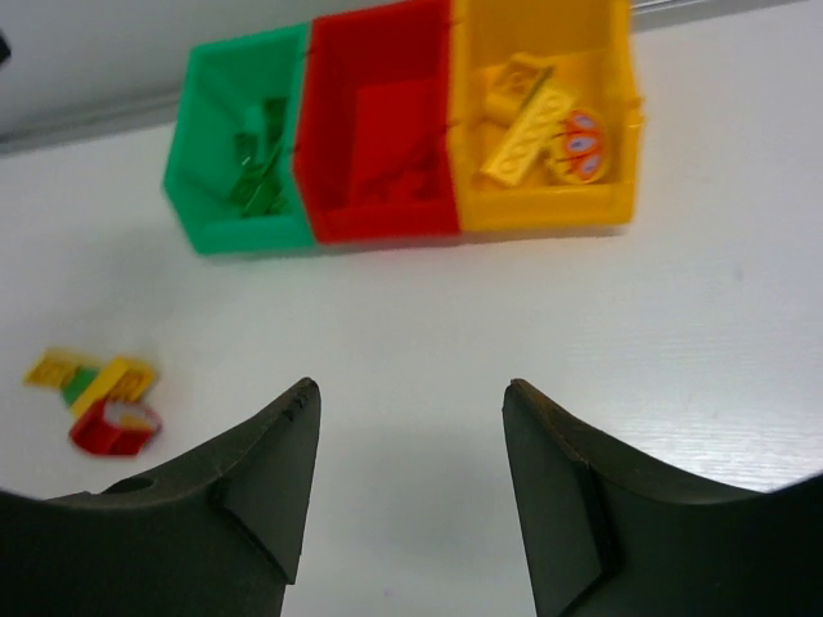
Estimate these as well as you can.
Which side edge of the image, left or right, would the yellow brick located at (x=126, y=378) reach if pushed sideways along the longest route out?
right
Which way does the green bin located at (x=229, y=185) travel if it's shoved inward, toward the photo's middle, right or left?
right
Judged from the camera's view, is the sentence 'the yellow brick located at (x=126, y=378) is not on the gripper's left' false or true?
false
